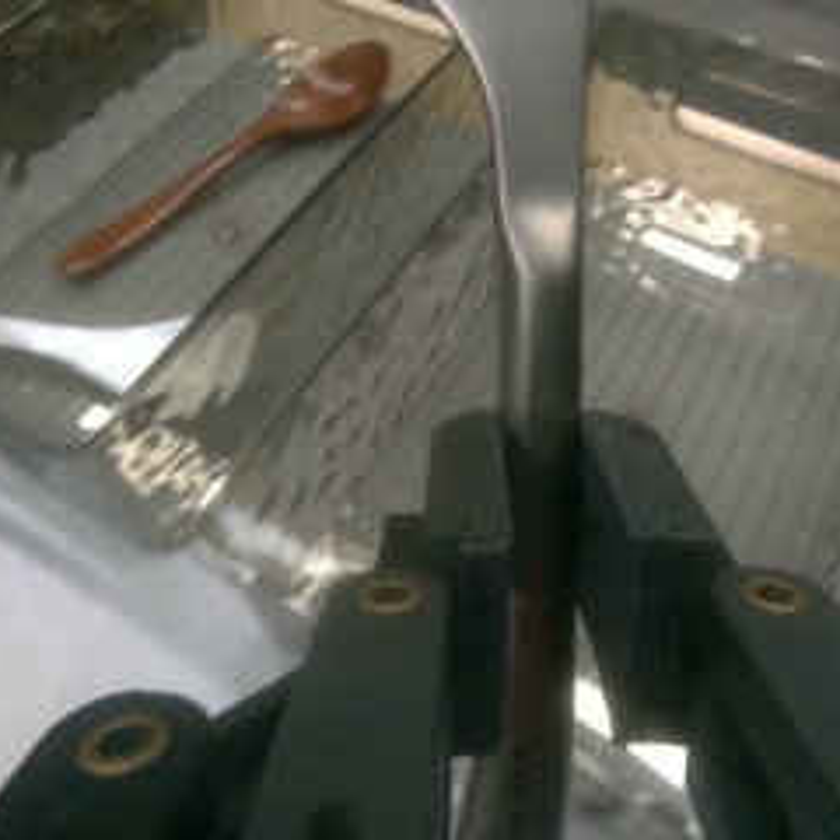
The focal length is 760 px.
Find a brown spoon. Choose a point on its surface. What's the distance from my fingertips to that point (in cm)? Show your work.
Where the fingertips would meet: pixel (531, 465), depth ~ 11.2 cm
Brown spoon: pixel (334, 89), depth ~ 35.4 cm
Ahead = object depth - fingertip depth = 35.4 - 11.2 = 24.2 cm
Right of the fingertips ~ -7.3 cm
Down from the fingertips ~ -16.1 cm
Total distance = sqrt(ahead**2 + right**2 + down**2) = sqrt(24.2**2 + (-7.3)**2 + (-16.1)**2) = 30.0 cm
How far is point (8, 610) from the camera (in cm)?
24.9
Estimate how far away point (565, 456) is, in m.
0.092
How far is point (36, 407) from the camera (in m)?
0.285
